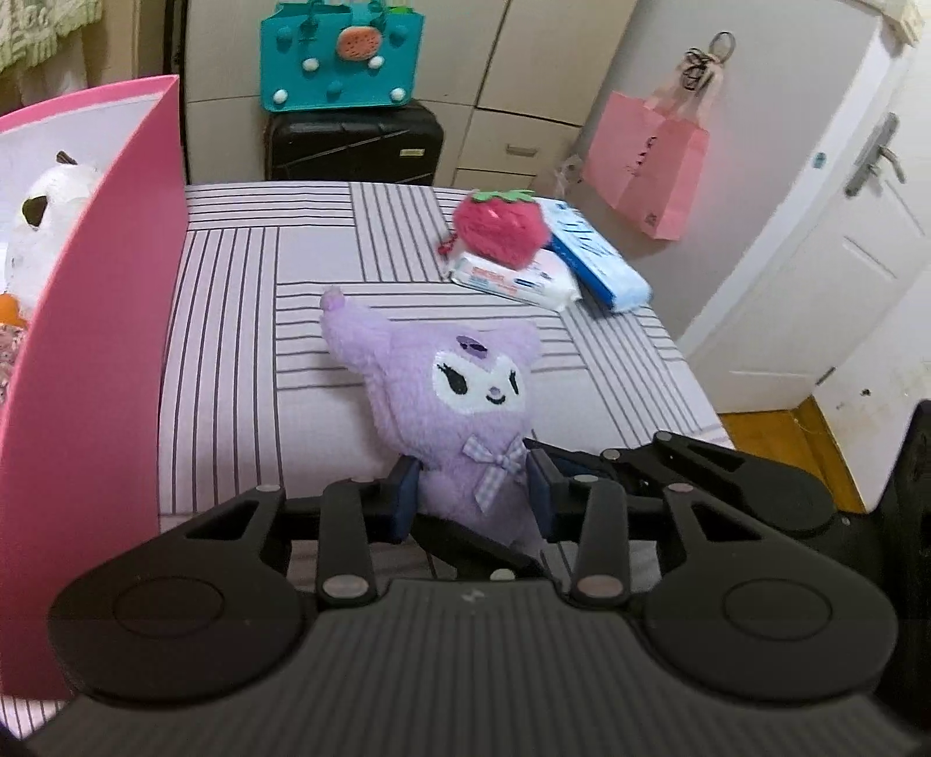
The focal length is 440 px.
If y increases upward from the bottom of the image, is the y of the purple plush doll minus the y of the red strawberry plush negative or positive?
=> Negative
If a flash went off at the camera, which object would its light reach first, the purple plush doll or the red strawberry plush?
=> The purple plush doll
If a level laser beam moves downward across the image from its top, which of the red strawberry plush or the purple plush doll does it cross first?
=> The red strawberry plush
